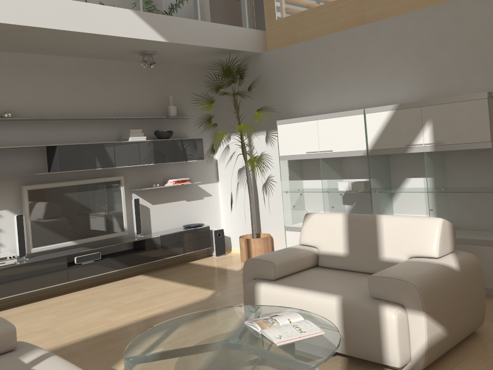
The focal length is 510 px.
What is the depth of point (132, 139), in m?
6.312
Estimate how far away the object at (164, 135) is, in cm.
665.2
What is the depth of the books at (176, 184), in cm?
677.7
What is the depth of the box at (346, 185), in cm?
553.5
